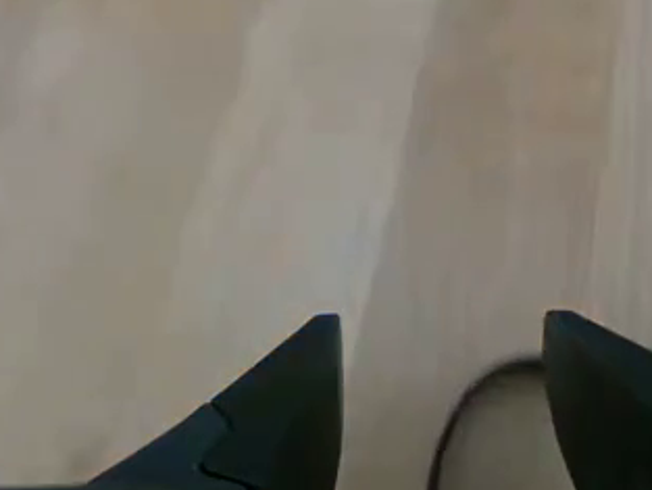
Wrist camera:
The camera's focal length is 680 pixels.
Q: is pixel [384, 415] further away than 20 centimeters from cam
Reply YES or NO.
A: NO
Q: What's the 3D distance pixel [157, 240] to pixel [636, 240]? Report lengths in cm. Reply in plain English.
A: Looks like 11.0 centimeters.
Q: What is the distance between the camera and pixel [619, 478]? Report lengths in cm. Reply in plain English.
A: Somewhere near 7.9 centimeters.
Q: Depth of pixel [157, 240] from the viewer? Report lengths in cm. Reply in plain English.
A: Close to 16.2 centimeters.
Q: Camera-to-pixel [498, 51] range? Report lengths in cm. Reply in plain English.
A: 16.9 centimeters from the camera.
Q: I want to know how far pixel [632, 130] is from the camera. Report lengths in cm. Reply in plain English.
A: It's roughly 15.6 centimeters from the lens.
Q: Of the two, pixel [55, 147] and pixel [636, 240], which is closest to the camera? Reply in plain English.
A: It's pixel [636, 240].
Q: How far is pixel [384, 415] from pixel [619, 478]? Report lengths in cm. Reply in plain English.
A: 6.5 centimeters or so.
